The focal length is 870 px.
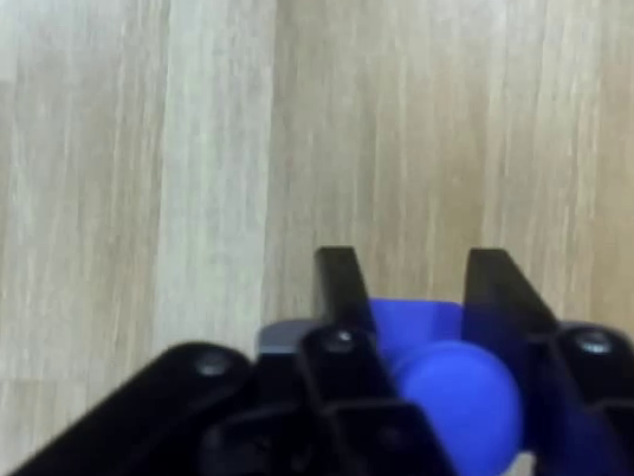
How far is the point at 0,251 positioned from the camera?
8.79 inches

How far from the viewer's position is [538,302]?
0.483ft

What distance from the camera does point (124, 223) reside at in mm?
224

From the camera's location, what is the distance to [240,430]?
119 mm

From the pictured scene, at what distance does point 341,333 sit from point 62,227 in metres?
0.117

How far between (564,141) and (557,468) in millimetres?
114

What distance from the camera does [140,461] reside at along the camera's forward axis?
0.329 ft

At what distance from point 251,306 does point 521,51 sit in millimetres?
96

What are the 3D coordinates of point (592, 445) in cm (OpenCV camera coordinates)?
(3.5, 2.6, 11.5)

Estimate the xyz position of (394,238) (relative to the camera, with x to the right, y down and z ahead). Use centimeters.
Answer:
(2.0, 0.0, 22.6)

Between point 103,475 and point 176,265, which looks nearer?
point 103,475

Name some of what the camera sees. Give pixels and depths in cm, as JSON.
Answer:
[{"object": "screw", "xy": [467, 405], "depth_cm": 13.9}]

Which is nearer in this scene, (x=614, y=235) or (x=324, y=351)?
(x=324, y=351)

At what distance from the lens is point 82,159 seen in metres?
0.223

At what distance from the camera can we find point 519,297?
0.153 m

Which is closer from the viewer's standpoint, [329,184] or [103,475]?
[103,475]

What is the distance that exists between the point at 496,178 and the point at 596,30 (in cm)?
4.6

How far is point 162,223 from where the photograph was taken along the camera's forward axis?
0.224 metres
